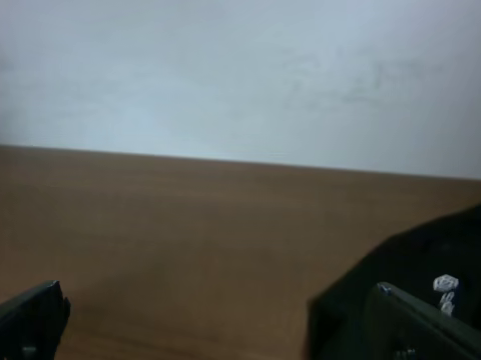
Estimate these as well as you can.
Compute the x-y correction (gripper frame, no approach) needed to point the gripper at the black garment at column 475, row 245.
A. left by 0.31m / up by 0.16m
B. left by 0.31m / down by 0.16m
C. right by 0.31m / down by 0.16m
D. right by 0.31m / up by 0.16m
C.
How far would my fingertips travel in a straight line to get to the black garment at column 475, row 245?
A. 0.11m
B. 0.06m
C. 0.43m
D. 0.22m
C.
